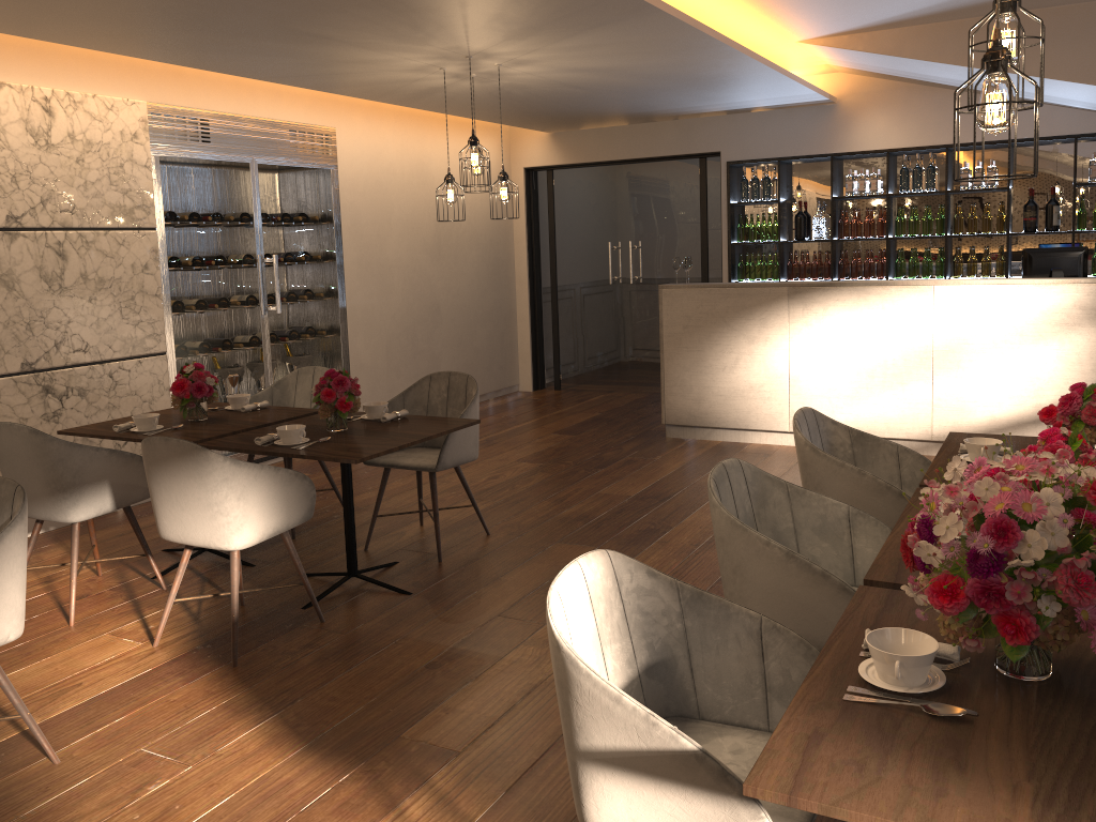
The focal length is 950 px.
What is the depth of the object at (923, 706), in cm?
159.6
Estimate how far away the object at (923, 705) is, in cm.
162.4
